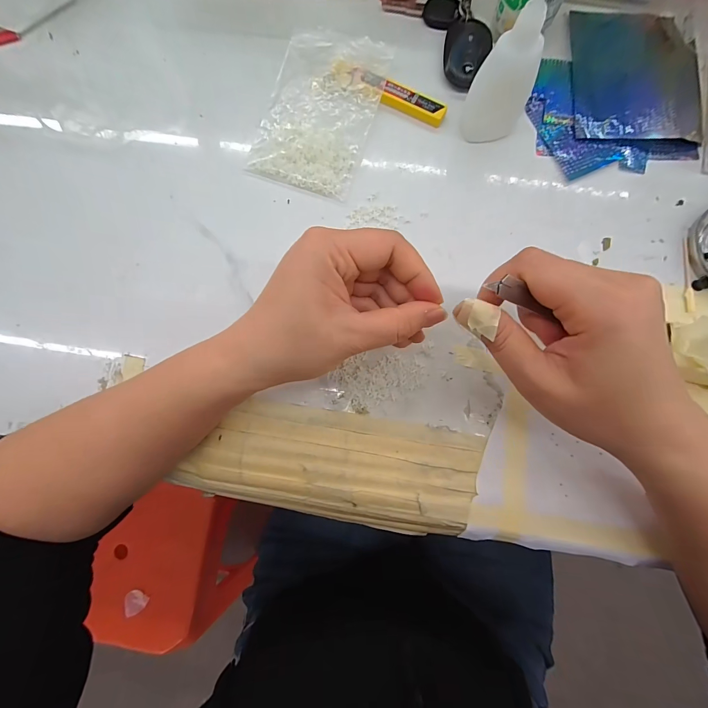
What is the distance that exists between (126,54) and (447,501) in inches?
23.37

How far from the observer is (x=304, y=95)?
25.9 centimetres

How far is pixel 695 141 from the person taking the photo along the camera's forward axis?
254mm

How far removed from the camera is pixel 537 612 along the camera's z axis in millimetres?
374

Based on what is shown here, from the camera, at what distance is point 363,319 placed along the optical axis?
0.170 meters

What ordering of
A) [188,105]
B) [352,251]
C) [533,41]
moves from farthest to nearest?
[188,105] → [533,41] → [352,251]

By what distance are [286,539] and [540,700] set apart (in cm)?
32.9

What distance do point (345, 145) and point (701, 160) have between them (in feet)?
0.924

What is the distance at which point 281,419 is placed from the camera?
9.27 inches

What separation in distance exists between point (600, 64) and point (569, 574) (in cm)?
120.9

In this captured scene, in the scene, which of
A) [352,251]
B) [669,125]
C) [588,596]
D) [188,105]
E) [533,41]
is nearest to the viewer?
[352,251]

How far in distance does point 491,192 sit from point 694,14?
9.33 inches

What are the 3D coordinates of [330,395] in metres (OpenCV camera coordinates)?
(-0.017, 0.031, 0.238)

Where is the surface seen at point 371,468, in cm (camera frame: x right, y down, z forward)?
(1.2, 8.0, 22.3)

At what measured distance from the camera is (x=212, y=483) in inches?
9.30

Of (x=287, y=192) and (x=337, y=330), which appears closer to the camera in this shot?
(x=337, y=330)

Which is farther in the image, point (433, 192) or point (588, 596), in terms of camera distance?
point (588, 596)

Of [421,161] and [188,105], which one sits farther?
[188,105]

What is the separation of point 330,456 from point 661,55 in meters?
0.426

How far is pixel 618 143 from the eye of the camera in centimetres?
25.6

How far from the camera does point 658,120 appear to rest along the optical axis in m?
0.253

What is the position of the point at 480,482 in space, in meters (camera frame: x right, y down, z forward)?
(0.088, 0.089, 0.223)

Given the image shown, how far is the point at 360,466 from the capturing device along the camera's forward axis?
0.224 meters
